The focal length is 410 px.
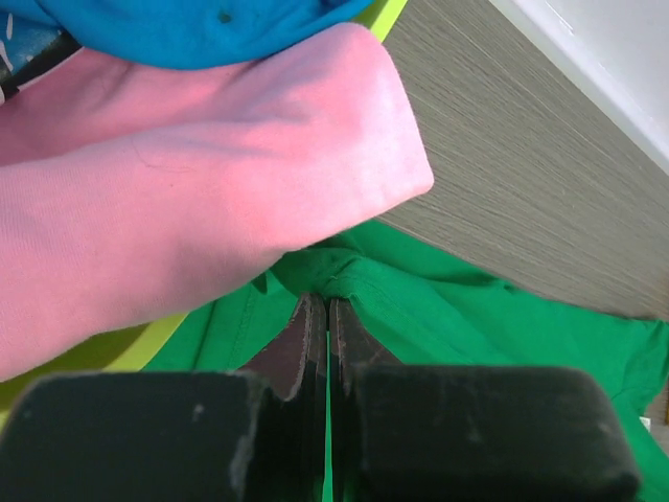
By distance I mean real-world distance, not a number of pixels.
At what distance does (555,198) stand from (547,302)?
100 mm

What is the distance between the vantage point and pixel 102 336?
0.133 meters

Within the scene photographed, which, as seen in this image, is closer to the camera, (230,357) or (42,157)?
(42,157)

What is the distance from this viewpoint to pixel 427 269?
0.999 ft

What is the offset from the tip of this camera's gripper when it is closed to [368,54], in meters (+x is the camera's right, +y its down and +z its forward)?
(0.016, -0.093, 0.004)

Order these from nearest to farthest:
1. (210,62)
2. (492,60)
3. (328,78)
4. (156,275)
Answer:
(156,275)
(328,78)
(210,62)
(492,60)

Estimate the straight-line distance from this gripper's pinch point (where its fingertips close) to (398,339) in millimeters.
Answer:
149

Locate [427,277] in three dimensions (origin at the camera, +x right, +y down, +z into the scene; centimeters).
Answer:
(6.8, 1.8, 30.6)

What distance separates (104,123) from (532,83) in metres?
0.351

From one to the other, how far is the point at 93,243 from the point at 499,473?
114 mm

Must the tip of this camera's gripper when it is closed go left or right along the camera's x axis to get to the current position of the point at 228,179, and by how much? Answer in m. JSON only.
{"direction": "left", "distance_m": 0.029}

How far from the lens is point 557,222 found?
1.289 feet

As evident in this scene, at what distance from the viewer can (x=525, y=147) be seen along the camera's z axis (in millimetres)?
363

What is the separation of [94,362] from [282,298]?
12.5 centimetres

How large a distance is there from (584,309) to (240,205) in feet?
1.374

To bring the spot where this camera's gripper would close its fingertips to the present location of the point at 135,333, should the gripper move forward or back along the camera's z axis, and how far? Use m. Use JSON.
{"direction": "back", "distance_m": 0.018}

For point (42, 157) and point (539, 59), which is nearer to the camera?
point (42, 157)

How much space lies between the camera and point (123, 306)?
11.7 cm

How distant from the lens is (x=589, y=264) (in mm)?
425

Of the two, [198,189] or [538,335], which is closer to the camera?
[198,189]

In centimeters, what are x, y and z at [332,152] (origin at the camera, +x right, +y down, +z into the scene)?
(-0.1, -3.4, 14.0)

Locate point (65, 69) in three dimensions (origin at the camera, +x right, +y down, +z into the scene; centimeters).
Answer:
(-11.1, -7.6, 16.7)

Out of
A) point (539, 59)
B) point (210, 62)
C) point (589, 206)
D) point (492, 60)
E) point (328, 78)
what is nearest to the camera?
point (328, 78)

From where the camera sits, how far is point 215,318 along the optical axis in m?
0.227

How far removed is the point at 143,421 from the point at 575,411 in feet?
0.112

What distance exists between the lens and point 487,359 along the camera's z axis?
0.338 metres

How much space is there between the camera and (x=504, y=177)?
1.148 ft
